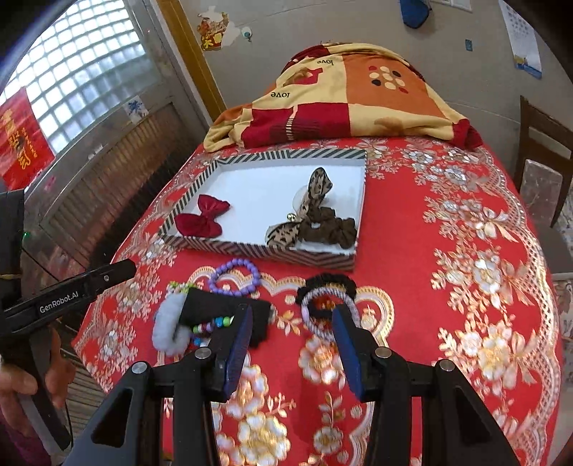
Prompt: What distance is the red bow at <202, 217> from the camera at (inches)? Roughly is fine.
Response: Approximately 14 in.

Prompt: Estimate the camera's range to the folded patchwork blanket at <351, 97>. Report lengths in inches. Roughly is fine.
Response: Approximately 17 in.

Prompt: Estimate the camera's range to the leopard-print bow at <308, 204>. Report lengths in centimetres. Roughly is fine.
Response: Approximately 30 cm.

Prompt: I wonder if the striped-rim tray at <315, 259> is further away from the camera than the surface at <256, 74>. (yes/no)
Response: No.

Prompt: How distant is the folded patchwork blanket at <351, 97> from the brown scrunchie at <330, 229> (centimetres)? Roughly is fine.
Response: Approximately 40 cm.

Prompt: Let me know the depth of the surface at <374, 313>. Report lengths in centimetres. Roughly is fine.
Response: Approximately 22 cm.

